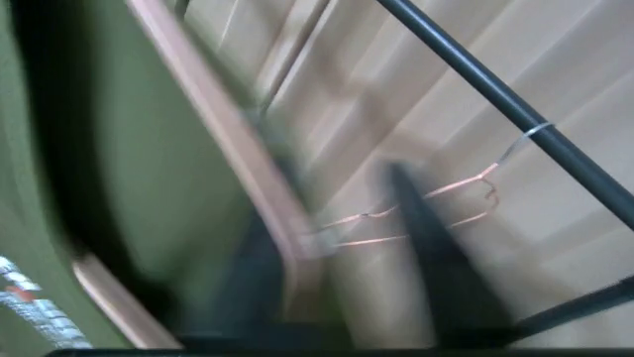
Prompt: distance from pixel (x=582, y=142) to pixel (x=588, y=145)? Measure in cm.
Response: 0.9 centimeters

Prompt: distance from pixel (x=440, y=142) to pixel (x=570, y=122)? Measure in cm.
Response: 18.6 centimeters

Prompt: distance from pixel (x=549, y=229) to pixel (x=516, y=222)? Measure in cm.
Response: 4.9 centimeters

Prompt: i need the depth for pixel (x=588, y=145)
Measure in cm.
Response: 46.3 centimeters

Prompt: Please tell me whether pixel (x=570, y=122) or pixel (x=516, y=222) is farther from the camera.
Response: pixel (x=516, y=222)

